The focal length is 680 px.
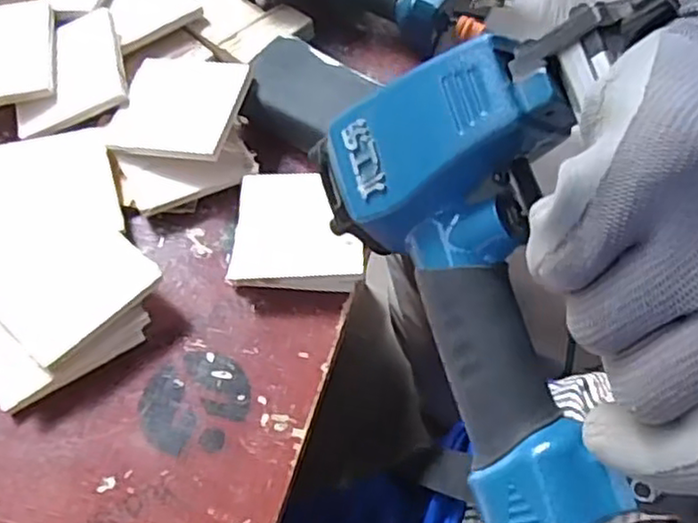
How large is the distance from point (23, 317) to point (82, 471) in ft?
0.35

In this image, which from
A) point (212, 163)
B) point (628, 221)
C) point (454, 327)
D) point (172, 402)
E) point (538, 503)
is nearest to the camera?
point (628, 221)

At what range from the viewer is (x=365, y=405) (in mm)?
991

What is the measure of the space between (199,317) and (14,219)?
145 millimetres

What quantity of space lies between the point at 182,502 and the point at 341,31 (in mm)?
414

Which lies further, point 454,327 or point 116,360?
point 116,360

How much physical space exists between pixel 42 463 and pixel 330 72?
1.135 ft

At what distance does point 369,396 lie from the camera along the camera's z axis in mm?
992

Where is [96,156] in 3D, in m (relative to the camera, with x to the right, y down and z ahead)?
(-0.184, -0.079, 0.534)

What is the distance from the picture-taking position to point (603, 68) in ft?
0.66

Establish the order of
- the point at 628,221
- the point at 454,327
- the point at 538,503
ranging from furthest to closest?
1. the point at 454,327
2. the point at 538,503
3. the point at 628,221

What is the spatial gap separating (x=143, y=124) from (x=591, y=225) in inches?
17.41

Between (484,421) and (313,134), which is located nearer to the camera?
(484,421)

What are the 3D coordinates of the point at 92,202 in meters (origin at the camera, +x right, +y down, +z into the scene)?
(-0.181, -0.043, 0.518)

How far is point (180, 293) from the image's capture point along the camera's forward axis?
0.50m

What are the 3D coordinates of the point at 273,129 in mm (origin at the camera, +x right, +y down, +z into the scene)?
(-57, -107, 561)

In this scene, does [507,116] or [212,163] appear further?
[212,163]

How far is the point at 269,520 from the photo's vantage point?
421mm

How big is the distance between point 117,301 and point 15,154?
0.15 metres

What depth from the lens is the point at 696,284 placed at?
0.512 ft

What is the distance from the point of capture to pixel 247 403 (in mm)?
459

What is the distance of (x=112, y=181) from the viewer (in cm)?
52.9

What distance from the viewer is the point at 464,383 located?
23.6cm
